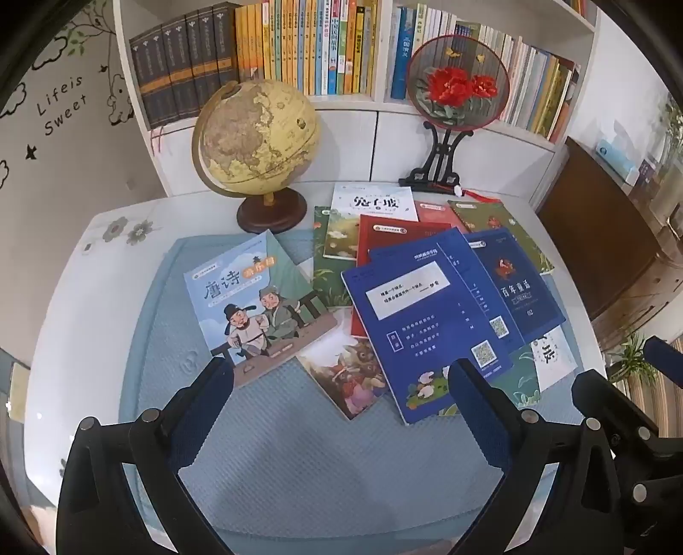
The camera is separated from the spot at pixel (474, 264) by 37.1 cm.
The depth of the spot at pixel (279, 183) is 36.3 cm.
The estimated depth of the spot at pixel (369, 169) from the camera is 54.0 cm.
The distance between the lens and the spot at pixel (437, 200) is 52.9 cm.
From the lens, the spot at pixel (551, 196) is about 53.5 cm away.
